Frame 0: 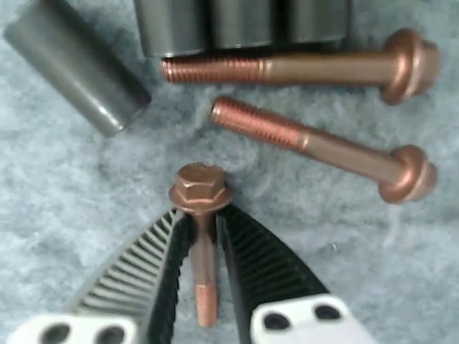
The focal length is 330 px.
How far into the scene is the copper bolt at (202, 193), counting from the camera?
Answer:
about 10.9 centimetres
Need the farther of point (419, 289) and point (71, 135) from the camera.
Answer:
point (419, 289)
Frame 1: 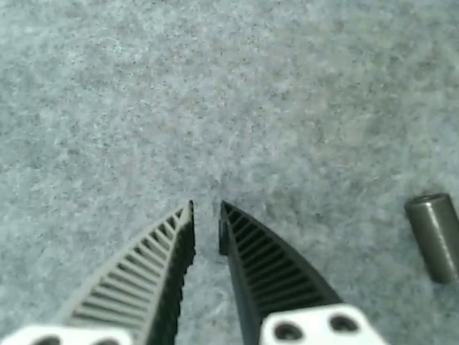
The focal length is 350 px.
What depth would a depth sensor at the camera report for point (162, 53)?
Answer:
about 17.1 centimetres
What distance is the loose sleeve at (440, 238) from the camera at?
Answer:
about 14.6 centimetres
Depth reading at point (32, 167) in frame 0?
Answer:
about 12.3 centimetres
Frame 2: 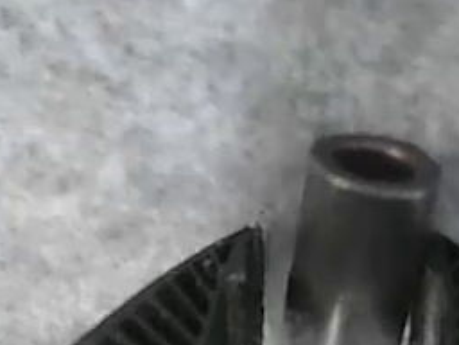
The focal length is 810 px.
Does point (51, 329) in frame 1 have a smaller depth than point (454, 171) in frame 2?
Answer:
yes
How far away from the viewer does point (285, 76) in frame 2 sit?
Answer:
about 11.6 centimetres
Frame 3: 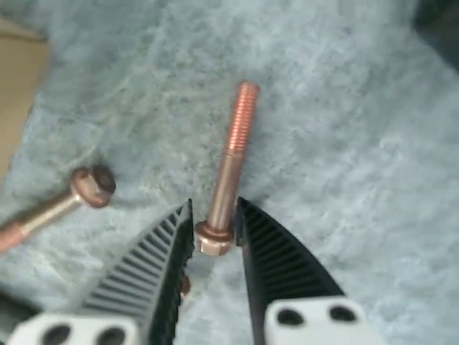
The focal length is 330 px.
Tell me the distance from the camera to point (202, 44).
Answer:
about 12.4 centimetres
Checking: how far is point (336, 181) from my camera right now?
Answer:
about 13.9 centimetres
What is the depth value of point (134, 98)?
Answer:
about 13.3 centimetres
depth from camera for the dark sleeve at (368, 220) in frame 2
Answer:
about 10.6 centimetres
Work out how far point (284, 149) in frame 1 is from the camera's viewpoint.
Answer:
about 16.7 centimetres
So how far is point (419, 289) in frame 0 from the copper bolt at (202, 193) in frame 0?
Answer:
about 12.0 centimetres
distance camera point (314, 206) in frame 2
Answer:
about 10.9 centimetres
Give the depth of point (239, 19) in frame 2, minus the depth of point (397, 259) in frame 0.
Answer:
-3.4 centimetres
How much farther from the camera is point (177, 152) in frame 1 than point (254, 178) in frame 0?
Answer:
3.8 centimetres
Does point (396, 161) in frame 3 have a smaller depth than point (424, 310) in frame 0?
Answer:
yes
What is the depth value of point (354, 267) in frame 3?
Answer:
about 15.5 centimetres
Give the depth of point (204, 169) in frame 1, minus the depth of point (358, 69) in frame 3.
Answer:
4.4 centimetres
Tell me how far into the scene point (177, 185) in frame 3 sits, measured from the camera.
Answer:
about 14.6 centimetres
